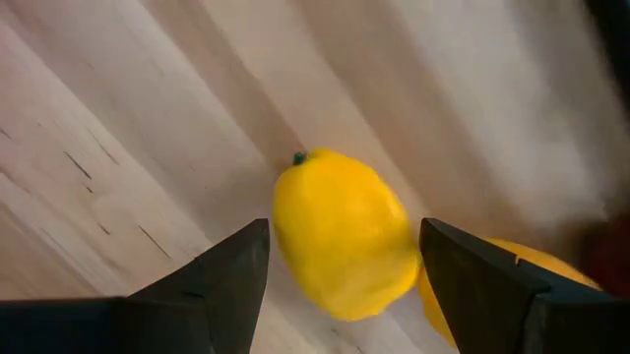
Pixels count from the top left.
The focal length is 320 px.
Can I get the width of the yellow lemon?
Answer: 1.7 in, roughly.
